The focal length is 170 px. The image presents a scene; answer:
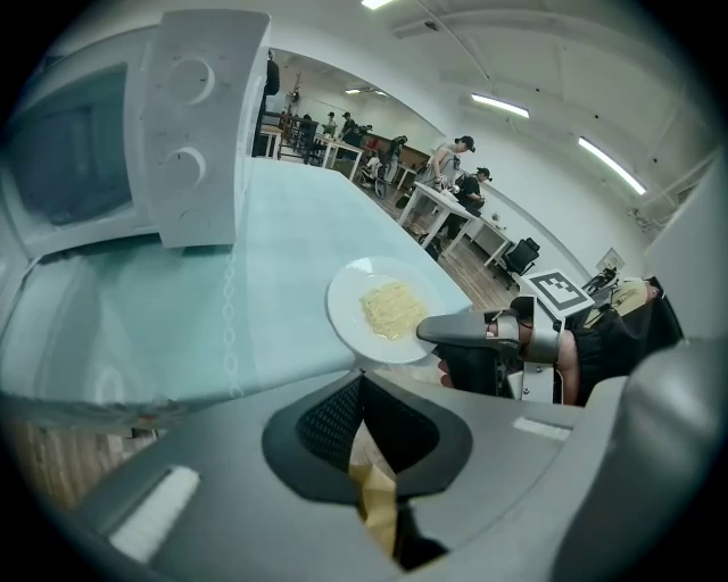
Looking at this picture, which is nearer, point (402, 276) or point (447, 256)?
point (402, 276)

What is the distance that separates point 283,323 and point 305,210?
26.9 centimetres

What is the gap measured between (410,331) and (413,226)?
2.720 metres

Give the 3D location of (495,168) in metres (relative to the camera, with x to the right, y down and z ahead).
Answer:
(3.121, -2.763, 2.936)

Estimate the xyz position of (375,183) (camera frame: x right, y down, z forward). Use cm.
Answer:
(29.3, -220.9, 334.7)

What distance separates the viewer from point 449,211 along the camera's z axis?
62.23 inches

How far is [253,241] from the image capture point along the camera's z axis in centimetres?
22.0

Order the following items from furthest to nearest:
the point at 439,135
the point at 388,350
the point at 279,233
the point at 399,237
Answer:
1. the point at 439,135
2. the point at 399,237
3. the point at 279,233
4. the point at 388,350

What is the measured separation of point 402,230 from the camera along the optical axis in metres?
0.457

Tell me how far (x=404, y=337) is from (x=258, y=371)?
5.96 inches

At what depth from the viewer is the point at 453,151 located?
1.694m

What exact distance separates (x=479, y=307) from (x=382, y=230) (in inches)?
82.07

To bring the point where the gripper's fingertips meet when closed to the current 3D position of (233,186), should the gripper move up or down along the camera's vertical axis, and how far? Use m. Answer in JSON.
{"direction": "up", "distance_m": 0.154}

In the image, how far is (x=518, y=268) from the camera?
2.586 m

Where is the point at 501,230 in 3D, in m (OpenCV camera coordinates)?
(3.029, -1.227, 3.041)

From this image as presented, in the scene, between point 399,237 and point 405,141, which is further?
point 405,141

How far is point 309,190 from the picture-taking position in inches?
17.02

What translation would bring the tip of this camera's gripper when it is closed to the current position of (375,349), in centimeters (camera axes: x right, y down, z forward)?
(0.6, 1.3, 6.2)

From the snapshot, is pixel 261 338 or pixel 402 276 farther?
pixel 402 276

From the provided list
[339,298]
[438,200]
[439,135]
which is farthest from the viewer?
[439,135]

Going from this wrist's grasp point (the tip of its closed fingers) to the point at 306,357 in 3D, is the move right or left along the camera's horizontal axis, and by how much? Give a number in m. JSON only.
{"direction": "left", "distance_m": 0.059}

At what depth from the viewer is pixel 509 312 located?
0.438ft

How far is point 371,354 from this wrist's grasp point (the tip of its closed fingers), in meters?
0.059

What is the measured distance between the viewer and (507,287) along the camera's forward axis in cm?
281.6

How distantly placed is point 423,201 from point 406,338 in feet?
8.012

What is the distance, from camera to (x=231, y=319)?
0.460ft

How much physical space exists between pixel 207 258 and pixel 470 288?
8.445ft
